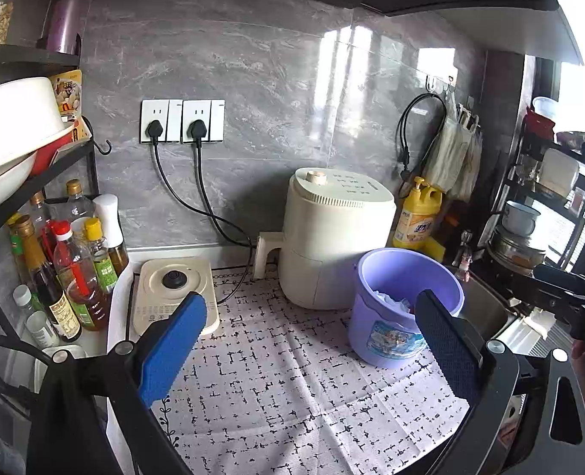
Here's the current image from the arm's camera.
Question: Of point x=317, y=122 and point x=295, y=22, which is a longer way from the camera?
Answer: Point x=317, y=122

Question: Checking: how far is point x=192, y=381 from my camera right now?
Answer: 36.3 centimetres

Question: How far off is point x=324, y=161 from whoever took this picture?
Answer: 61.9 centimetres

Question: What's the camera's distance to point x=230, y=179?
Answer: 56.3 centimetres

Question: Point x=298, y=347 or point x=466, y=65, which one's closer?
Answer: Point x=298, y=347

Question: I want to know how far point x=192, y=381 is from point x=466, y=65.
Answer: 111.2 centimetres

